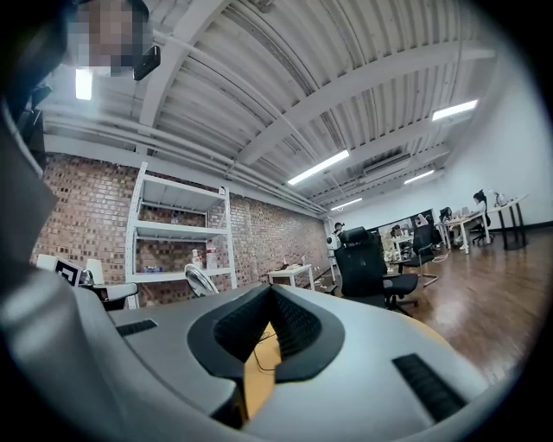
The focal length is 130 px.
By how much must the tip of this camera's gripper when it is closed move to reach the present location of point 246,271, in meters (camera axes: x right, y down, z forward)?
(-0.470, 0.837, 1.995)

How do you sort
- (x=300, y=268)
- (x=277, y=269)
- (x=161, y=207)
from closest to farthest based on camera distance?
(x=161, y=207) < (x=300, y=268) < (x=277, y=269)

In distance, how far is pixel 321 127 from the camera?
6.045ft

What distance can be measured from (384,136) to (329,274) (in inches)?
166.08

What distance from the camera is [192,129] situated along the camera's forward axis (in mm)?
1500

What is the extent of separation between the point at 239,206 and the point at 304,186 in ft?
6.255

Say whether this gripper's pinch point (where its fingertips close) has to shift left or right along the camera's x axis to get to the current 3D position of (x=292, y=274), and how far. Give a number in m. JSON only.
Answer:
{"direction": "right", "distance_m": 0.310}

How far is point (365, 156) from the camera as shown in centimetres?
228.5

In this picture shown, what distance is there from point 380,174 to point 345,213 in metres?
2.056

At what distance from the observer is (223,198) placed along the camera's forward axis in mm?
1454

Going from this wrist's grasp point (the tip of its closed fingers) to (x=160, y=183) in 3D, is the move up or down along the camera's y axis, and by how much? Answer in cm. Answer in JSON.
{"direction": "up", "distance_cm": 37.6}

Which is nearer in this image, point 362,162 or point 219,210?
point 219,210

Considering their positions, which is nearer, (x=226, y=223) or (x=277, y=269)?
(x=226, y=223)

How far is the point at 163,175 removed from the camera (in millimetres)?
1484

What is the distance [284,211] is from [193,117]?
2856 mm

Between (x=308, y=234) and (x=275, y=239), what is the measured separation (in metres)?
1.697

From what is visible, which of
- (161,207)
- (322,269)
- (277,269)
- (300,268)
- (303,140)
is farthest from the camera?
(322,269)

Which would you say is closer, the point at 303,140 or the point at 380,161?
the point at 303,140

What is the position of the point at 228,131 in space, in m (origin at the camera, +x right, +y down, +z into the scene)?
(-0.699, -1.330, 1.698)

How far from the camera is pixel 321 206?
4917mm

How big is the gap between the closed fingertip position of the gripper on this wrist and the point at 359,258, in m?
1.606

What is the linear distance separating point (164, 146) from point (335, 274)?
16.711 feet

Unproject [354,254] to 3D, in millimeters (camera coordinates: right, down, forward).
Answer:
(942, 413, 1370)

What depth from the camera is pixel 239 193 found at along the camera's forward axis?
246.3cm

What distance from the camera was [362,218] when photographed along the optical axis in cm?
420.5

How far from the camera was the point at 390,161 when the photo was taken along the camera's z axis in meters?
2.470

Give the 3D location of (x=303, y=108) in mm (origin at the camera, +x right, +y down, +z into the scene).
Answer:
(376, -1444, 1371)
